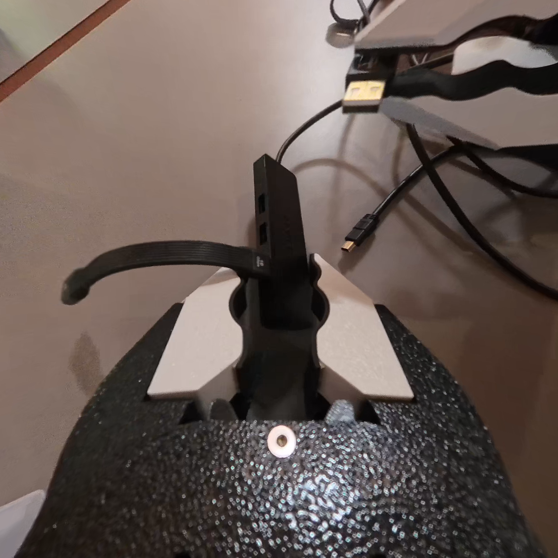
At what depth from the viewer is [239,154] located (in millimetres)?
183

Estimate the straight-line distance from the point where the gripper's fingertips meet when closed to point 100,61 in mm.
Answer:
260

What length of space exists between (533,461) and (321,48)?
331mm

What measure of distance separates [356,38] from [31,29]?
1.174 feet

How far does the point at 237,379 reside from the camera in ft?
0.23

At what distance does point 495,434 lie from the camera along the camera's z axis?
0.12m

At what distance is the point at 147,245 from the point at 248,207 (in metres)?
0.09

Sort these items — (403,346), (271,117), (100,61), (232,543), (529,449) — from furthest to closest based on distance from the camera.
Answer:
(100,61)
(271,117)
(529,449)
(403,346)
(232,543)

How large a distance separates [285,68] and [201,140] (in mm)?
104

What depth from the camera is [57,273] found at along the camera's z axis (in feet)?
0.52

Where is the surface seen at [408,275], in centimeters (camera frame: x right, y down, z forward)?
(8.3, -0.2, 15.0)

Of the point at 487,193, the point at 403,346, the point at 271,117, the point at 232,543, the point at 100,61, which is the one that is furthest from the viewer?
the point at 100,61

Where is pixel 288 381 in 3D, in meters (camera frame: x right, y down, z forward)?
(0.006, 0.059, 0.135)

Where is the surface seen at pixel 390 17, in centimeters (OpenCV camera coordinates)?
(3.5, -8.2, 7.3)

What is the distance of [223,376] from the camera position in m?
0.07

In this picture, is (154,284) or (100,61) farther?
(100,61)

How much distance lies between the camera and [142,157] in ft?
0.61

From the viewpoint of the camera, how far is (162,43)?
8.80 inches

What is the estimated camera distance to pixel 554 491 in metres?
0.12

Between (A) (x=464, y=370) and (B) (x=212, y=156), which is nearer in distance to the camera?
(A) (x=464, y=370)

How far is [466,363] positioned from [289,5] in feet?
1.15

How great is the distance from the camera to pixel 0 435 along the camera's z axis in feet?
0.43

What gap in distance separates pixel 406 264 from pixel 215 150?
165 mm

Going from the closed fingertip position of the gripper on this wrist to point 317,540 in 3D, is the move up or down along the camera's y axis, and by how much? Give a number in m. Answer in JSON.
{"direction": "down", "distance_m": 0.058}

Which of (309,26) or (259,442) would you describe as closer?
(259,442)

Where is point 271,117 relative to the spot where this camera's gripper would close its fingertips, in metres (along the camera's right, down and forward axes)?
(-0.006, -0.118, 0.041)

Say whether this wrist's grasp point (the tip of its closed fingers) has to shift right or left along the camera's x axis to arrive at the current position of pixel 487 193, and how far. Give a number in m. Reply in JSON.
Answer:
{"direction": "right", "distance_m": 0.147}
